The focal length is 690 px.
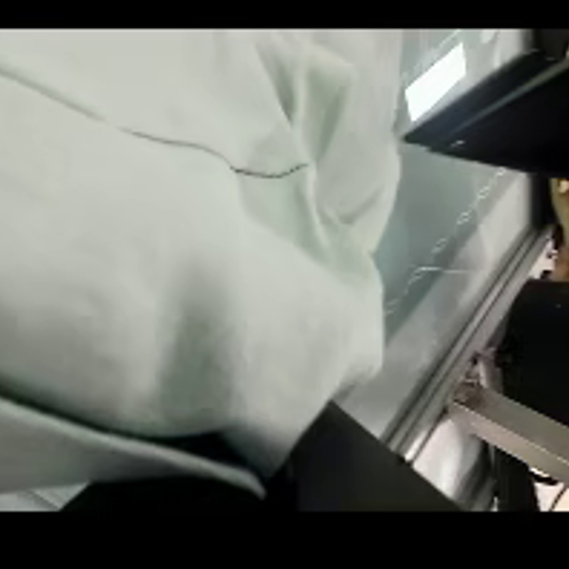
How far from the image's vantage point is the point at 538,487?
526 mm

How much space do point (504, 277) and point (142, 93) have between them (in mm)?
372

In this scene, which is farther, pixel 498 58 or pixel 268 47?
pixel 498 58

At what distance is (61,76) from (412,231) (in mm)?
250

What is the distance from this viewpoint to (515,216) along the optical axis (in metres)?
0.550

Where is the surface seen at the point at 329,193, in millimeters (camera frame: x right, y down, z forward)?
(22, -44, 336)

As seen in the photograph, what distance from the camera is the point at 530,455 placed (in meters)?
0.447

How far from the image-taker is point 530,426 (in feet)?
1.492

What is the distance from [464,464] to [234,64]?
345 millimetres

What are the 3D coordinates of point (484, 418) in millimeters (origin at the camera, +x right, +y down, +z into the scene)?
(135, 90, 469)

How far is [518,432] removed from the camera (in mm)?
453

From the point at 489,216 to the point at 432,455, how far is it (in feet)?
0.583

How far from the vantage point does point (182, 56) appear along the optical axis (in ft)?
0.840

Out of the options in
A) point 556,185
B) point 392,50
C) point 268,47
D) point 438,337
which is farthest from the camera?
point 556,185

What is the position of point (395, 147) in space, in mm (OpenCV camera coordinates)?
(61, -76, 384)

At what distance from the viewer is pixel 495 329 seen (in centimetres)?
51.4

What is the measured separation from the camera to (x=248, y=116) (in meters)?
0.284

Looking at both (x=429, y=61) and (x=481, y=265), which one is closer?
(x=429, y=61)

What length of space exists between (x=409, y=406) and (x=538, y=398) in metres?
0.117

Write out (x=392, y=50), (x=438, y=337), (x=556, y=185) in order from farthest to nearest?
(x=556, y=185)
(x=438, y=337)
(x=392, y=50)

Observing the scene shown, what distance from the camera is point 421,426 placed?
43.9 centimetres

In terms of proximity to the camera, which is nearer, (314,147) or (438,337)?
(314,147)

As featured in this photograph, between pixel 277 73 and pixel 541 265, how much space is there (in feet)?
1.147
